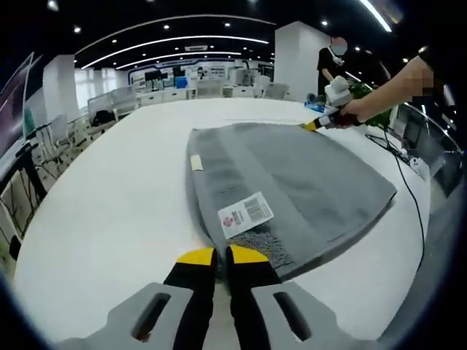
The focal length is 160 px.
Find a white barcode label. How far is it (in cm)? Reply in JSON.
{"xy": [245, 214], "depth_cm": 14.5}
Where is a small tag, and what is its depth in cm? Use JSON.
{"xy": [196, 162], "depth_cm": 24.0}
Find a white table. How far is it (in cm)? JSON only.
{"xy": [109, 211], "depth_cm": 15.3}
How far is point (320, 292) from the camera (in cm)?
8.7
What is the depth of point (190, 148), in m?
0.284
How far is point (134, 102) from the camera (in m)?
2.046
